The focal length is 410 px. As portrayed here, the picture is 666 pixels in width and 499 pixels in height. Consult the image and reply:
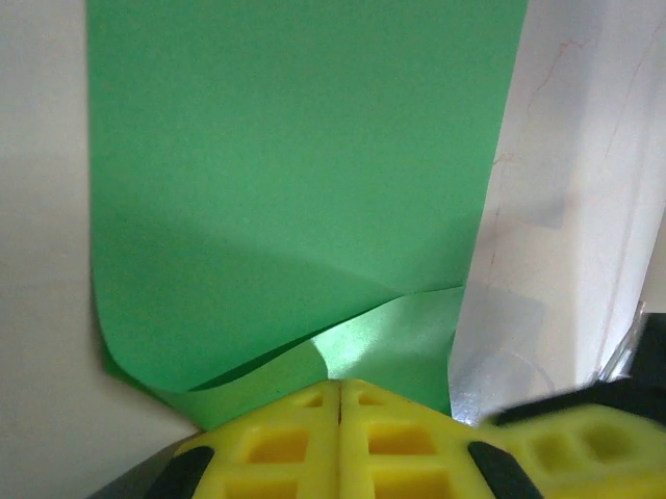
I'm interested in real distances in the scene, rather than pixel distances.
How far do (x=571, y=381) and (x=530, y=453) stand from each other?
26.9 centimetres

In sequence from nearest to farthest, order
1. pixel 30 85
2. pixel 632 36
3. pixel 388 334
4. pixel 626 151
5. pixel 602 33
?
pixel 30 85 < pixel 388 334 < pixel 602 33 < pixel 632 36 < pixel 626 151

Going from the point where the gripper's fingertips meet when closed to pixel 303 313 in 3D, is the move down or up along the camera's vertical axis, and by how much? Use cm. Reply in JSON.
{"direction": "up", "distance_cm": 2.2}

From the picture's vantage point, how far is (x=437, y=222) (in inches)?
4.27

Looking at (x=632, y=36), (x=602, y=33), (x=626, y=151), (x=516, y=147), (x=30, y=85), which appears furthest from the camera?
(x=626, y=151)

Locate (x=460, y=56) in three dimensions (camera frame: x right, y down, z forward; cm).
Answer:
(3.0, -4.6, 9.7)

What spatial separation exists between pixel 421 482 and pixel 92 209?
2.30 inches

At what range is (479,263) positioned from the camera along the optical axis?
13.4cm

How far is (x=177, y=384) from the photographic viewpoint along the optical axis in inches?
2.54

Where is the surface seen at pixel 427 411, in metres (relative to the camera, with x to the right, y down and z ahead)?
(0.017, 0.030, 0.075)

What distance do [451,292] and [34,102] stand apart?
10.7 cm

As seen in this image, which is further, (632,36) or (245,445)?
(632,36)

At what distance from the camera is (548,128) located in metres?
0.148

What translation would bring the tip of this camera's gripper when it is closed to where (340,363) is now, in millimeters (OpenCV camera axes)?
(0, -9, -2)

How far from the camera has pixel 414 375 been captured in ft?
0.374

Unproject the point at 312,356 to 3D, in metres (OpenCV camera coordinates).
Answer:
(-0.004, 0.022, 0.084)

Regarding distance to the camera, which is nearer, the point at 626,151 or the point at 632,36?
the point at 632,36

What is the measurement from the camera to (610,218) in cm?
26.3

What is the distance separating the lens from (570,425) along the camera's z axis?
0.313 ft

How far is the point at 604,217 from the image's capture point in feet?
0.818

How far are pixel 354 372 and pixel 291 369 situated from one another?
20 mm

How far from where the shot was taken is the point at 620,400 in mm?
99

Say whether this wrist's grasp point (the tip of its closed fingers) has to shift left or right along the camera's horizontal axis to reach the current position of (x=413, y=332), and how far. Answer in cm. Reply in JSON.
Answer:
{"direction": "right", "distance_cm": 2.0}

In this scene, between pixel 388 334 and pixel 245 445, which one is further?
pixel 388 334

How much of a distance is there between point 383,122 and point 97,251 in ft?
0.189

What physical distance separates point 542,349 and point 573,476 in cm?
15.6

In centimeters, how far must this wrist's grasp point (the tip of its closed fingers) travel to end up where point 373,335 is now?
1.7
